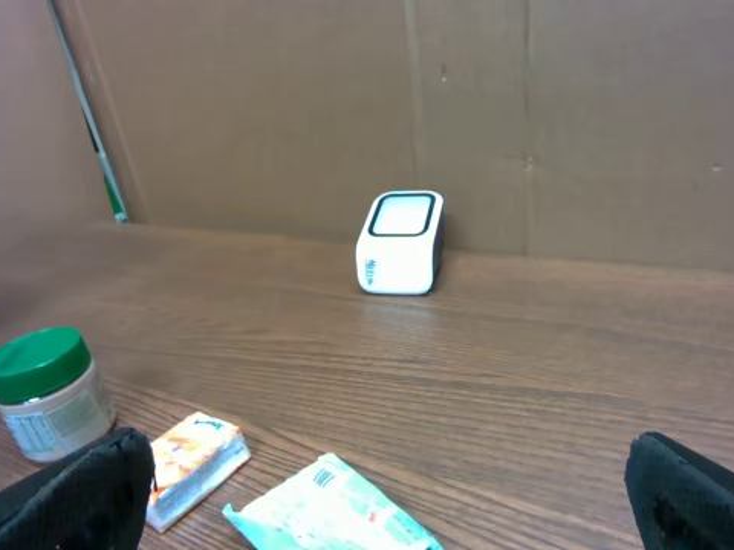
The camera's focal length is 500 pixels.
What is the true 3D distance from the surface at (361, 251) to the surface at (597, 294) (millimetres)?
260
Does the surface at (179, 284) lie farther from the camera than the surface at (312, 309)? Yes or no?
yes
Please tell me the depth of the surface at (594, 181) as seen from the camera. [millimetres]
550
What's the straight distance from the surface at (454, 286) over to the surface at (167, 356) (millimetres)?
317
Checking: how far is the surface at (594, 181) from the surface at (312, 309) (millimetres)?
352
